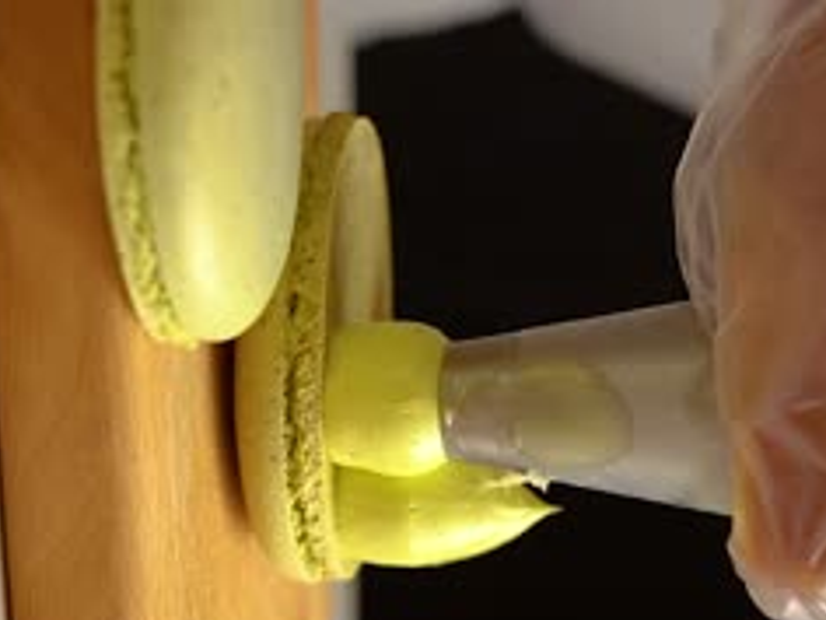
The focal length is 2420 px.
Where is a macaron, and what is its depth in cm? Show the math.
Pixel: (355, 397)
Edge pixels: (309, 124), (386, 565)
Apparent span = √((386 - 309)² + (565 - 124)²) = 448 px
Actual span ≈ 4.5 cm
Distance from the camera = focal length · actual span / apparent span = 2420 · 4.5 / 448 = 24.3 cm
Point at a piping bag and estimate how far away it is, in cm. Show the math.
Pixel: (593, 408)
Edge pixels: (442, 387), (719, 425)
Apparent span = √((719 - 442)² + (425 - 387)²) = 280 px
Actual span ≈ 2.7 cm
Distance from the camera = focal length · actual span / apparent span = 2420 · 2.7 / 280 = 23.3 cm
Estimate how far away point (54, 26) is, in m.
0.208
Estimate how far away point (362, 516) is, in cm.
25.0
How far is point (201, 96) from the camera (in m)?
0.206
